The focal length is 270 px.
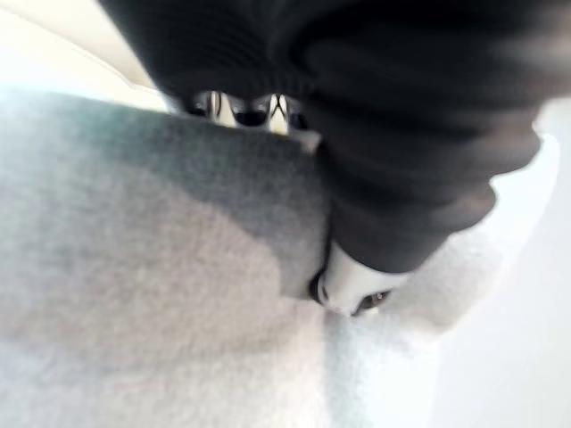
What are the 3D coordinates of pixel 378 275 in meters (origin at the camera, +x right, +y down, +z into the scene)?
(0.027, 0.016, 0.084)

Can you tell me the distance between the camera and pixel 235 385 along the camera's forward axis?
0.099 meters

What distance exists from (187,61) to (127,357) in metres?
0.093

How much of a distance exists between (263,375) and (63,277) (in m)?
0.076

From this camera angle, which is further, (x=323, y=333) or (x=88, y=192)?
(x=323, y=333)

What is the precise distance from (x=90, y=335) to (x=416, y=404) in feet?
0.426

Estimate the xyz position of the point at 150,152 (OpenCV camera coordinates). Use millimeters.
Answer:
(-48, -24, 92)

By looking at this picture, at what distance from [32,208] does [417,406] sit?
16.3 centimetres

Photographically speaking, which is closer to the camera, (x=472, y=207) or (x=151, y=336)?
(x=472, y=207)

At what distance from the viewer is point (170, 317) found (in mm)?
95

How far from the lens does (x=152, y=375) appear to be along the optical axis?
92mm

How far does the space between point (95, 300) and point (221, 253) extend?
4.2cm

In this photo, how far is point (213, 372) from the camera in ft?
0.321

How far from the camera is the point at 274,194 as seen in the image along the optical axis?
100mm

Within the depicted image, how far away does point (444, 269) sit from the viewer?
0.109 meters

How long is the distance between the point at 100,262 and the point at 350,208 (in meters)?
0.083

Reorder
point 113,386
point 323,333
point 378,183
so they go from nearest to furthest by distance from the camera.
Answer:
point 378,183 < point 113,386 < point 323,333

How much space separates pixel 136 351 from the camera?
9.2 centimetres

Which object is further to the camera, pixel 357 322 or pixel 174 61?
pixel 357 322

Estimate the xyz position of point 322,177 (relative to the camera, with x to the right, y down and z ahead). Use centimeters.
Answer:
(0.8, -1.2, 7.6)

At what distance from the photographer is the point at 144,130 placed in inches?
3.55

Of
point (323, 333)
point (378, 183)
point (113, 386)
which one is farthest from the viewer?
point (323, 333)

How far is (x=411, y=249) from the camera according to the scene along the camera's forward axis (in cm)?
7.2
